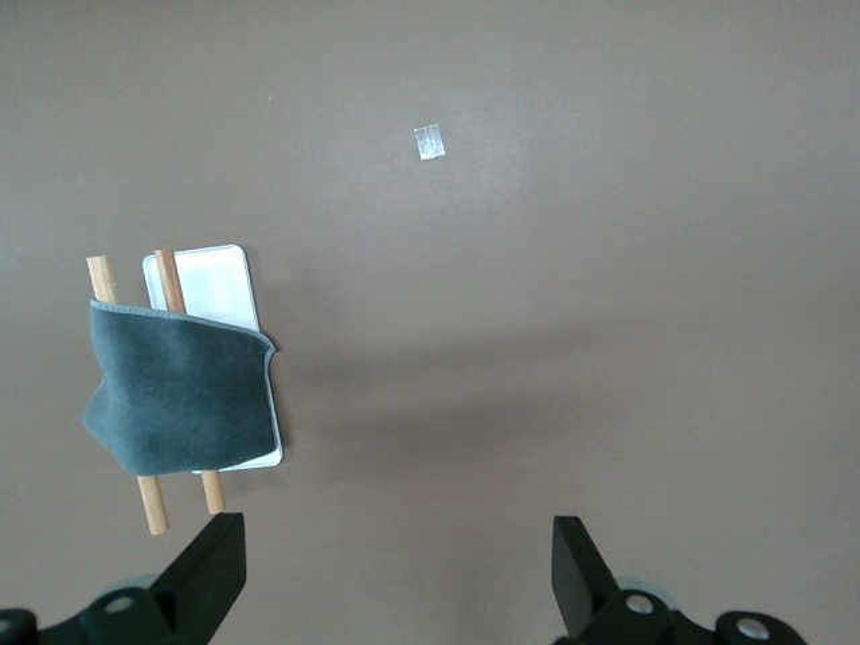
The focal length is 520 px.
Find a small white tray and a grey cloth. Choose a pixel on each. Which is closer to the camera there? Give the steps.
Small white tray: pixel (212, 274), depth: about 53.2 cm
Grey cloth: pixel (180, 403), depth: about 43.6 cm
Depths: 43.6 < 53.2
Closer to the camera: grey cloth
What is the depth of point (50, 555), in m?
0.602
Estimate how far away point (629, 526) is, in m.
0.577
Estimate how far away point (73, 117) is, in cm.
51.2
